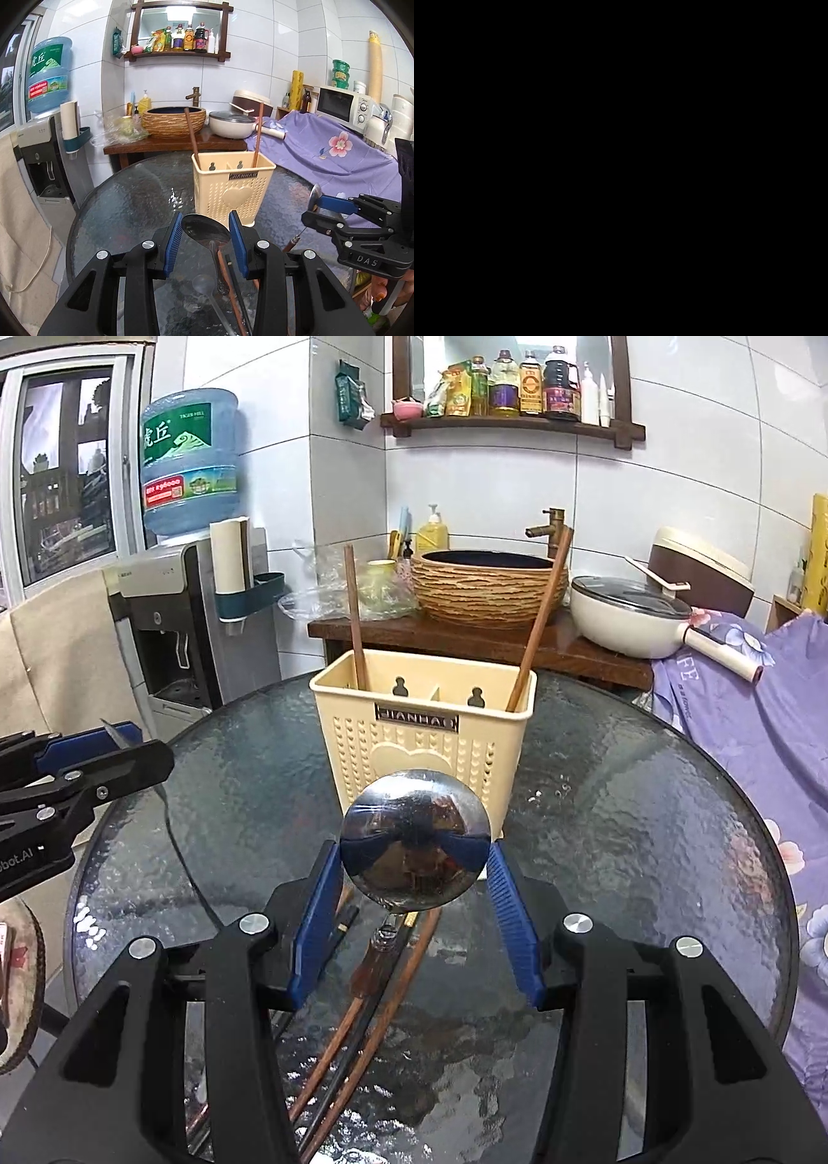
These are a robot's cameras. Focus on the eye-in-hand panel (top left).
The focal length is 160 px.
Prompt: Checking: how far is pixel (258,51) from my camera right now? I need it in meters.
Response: 0.969 m.

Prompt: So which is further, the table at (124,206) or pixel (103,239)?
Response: The table at (124,206).

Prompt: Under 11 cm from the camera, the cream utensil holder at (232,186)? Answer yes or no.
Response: No.

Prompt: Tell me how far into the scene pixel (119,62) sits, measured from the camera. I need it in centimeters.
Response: 75.1 cm.

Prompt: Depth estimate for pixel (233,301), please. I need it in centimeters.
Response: 18.9 cm.

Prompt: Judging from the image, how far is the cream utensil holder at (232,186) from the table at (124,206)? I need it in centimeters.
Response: 28.7 cm.

